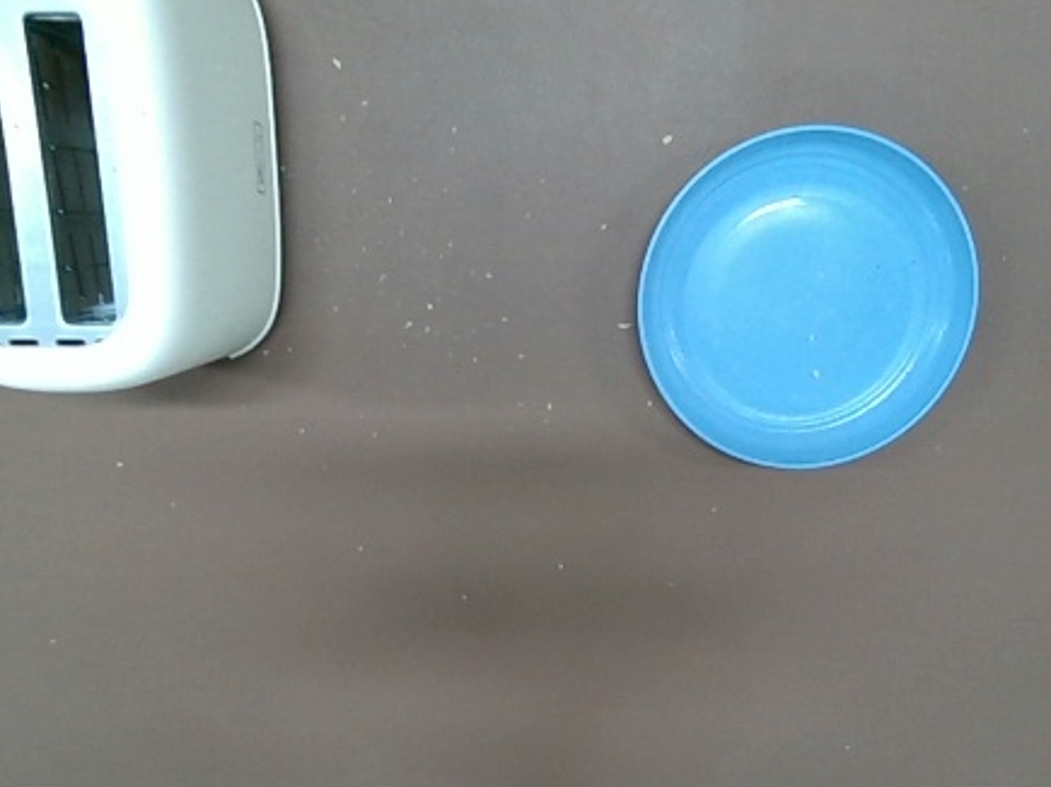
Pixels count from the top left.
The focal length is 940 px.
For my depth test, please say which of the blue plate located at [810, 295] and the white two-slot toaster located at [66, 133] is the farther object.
blue plate

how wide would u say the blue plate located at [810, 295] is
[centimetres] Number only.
20.0

